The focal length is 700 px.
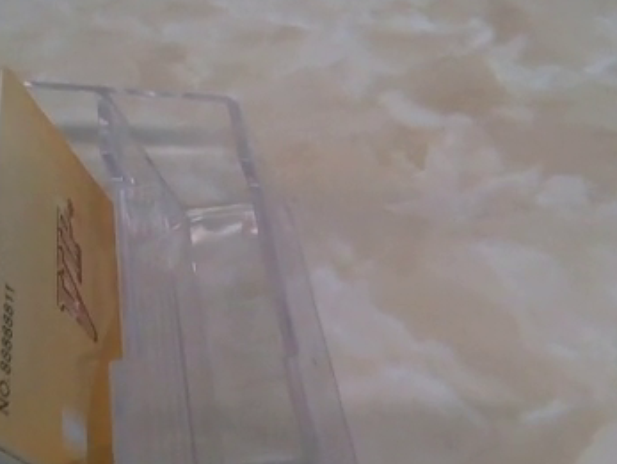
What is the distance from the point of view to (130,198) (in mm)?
219

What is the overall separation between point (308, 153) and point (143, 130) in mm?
57

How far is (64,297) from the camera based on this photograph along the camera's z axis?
136 millimetres

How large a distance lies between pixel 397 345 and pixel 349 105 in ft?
0.336

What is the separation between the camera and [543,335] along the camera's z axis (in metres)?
0.198

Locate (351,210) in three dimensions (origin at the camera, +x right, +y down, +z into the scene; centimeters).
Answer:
(1.3, -0.6, 22.3)

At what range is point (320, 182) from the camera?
0.230 metres

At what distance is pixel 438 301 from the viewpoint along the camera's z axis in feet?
0.664

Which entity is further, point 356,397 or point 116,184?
point 116,184

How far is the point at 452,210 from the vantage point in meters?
0.228

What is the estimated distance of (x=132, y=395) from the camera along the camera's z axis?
0.173m

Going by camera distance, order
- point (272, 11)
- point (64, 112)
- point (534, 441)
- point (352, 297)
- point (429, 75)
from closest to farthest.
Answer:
point (534, 441), point (352, 297), point (64, 112), point (429, 75), point (272, 11)

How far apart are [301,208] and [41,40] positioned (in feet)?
0.429

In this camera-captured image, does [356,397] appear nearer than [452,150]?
Yes

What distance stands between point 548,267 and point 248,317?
0.304 ft

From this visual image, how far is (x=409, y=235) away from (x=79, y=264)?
0.351ft

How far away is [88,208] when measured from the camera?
0.539 feet

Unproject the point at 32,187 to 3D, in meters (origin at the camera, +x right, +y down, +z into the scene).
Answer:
(-0.056, -0.009, 0.138)

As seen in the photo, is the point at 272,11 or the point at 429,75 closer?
the point at 429,75

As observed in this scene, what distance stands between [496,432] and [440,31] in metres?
0.178

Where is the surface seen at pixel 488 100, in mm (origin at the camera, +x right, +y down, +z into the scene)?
(66, -48, 268)

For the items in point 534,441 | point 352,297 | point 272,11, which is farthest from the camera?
point 272,11

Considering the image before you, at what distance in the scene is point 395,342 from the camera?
19.2 cm
